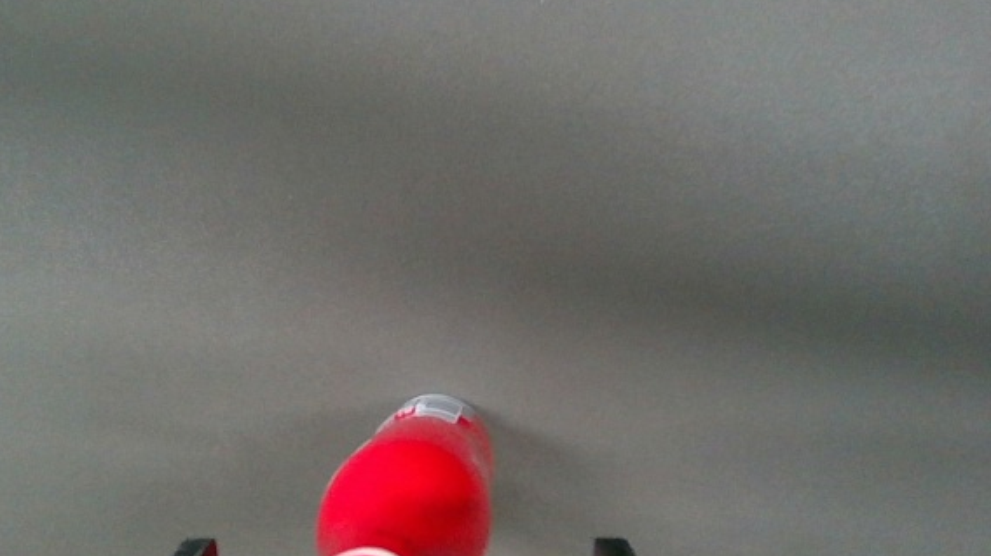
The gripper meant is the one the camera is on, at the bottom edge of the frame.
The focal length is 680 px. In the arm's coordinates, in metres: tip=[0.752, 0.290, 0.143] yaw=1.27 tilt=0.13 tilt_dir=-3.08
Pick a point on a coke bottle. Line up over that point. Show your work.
Coke bottle: pixel (398, 516)
Going straight down, the gripper lands at: (398, 554)
Gap right in the image ≈ 0.000 m
Gap up in the image ≈ 0.007 m
Image right, in the arm's axes = (cos(yaw), sin(yaw)) = (cos(1.27), sin(1.27)) = (0.296, 0.955)
Image up, in the arm's axes = (-sin(yaw), cos(yaw)) = (-0.955, 0.296)
Move = gap right * image right + gap up * image up = 0.000 * (0.296, 0.955) + 0.007 * (-0.955, 0.296) = (-0.007, 0.002) m
Target = tip + move = (0.752, 0.290) + (-0.007, 0.002) = (0.745, 0.292) m
Length of the move = sqrt((-0.007)^2 + 0.002^2) = 0.007 m
Lined up to begin with (within 0.02 m)? 0.007 < 0.02, so yes
